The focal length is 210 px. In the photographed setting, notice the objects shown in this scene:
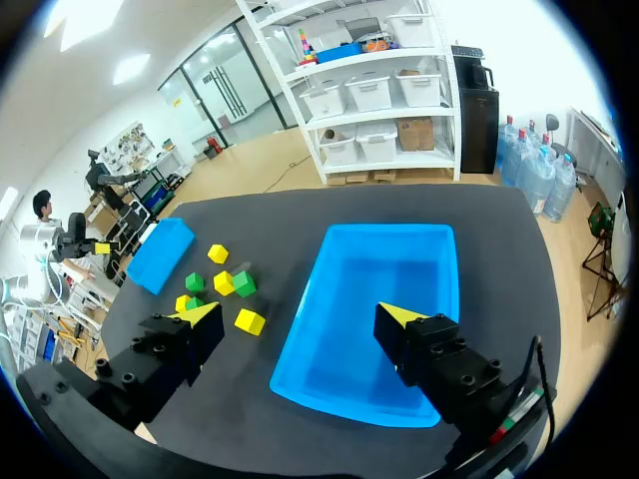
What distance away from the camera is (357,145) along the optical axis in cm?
148.8

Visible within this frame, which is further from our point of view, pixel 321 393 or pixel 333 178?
pixel 333 178

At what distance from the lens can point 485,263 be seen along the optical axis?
0.227 metres

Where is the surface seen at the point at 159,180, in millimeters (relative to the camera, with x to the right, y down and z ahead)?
(-3084, -1108, 3531)

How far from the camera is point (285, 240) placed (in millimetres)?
421

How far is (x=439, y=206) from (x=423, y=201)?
0.034 metres

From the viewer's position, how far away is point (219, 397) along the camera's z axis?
23.6 centimetres

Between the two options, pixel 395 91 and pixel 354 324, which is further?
pixel 395 91

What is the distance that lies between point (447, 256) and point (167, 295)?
59.8cm

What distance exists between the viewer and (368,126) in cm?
143.1

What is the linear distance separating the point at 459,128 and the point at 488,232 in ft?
3.927

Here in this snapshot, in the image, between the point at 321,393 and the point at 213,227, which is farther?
the point at 213,227

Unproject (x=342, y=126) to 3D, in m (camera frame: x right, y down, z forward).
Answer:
(0.271, -0.804, 1.429)

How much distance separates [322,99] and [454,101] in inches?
34.88

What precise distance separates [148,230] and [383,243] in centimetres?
294.6

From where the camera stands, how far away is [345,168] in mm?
1576

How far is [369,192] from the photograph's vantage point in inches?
16.58

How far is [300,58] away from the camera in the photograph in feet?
4.213

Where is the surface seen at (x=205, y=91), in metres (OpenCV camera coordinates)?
(-1.910, -2.669, 2.964)

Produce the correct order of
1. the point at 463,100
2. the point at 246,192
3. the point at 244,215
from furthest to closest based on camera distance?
the point at 246,192 > the point at 463,100 > the point at 244,215

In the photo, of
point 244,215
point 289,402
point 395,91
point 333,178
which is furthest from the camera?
point 333,178

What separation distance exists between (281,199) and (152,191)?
4.213m

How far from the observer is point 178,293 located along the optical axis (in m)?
0.435
